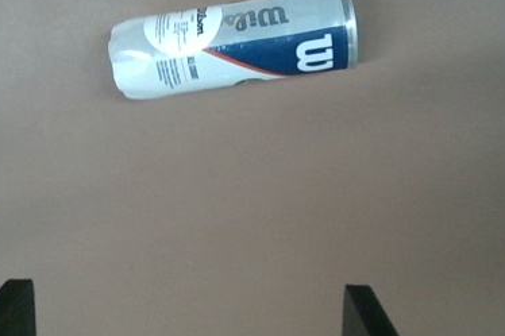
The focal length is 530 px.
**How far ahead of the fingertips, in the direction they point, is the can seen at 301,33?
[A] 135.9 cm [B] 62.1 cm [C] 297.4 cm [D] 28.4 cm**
D

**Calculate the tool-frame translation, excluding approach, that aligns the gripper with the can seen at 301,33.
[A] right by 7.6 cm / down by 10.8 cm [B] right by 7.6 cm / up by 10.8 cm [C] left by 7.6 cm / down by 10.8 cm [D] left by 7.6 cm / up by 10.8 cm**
B

